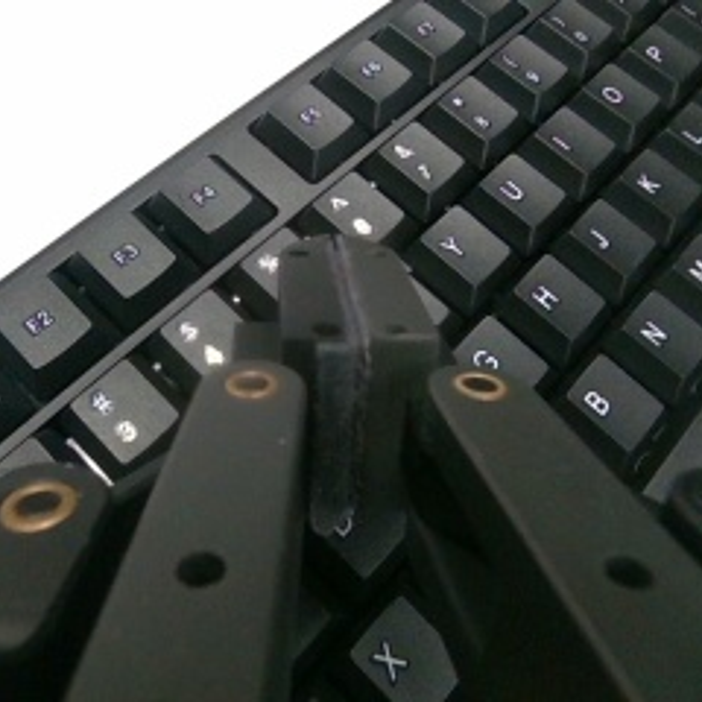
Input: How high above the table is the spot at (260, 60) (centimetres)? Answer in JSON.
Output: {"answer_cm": 0.0}
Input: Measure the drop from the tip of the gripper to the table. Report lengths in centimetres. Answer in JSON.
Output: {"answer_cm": 2.4}
